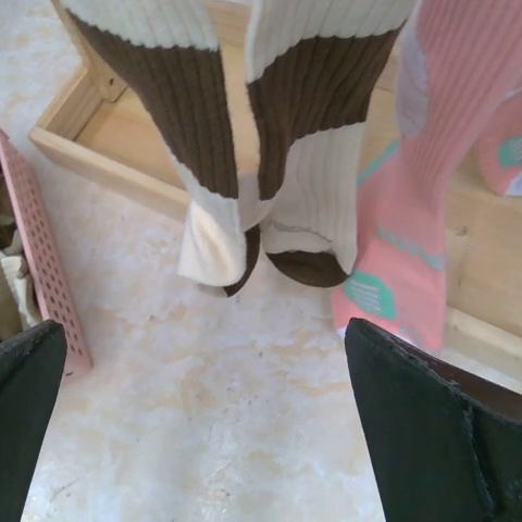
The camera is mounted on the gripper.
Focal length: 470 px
- the pink basket @ x=45, y=250 horizontal side vs hand: Left.
- axial distance tip to the pink basket @ x=45, y=250: 0.227 meters.
- the striped socks @ x=200, y=122 offset left or right: Left: 0.002 meters.
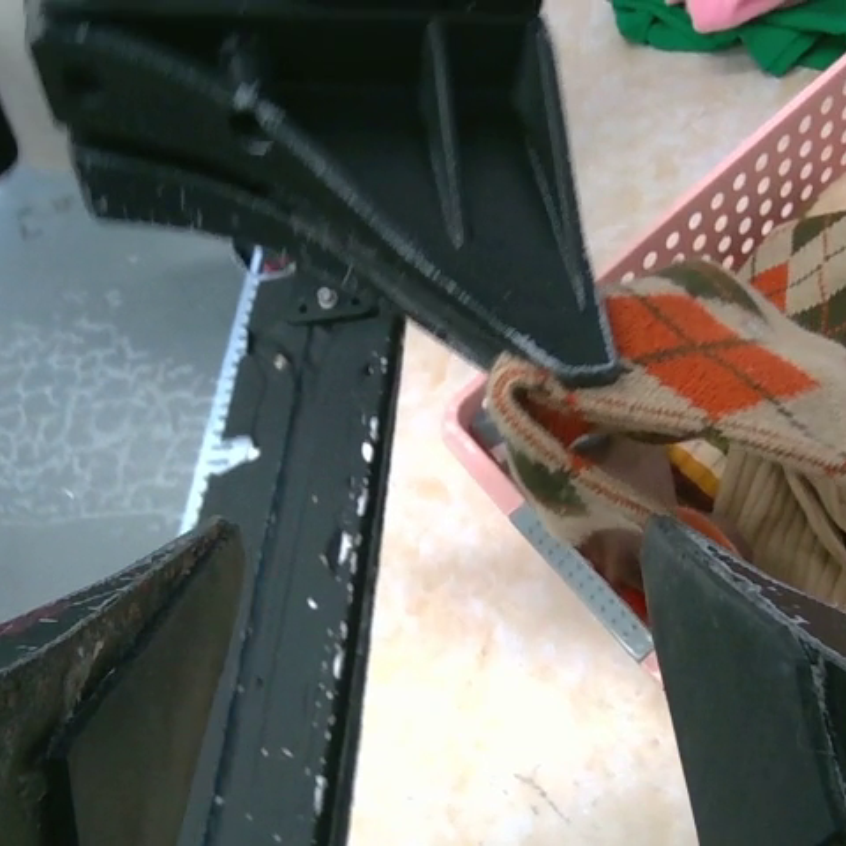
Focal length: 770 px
- the pink perforated plastic basket @ x=790, y=150 horizontal side vs hand: Right.
- axial distance tip to the pink perforated plastic basket @ x=790, y=150: 0.268 meters.
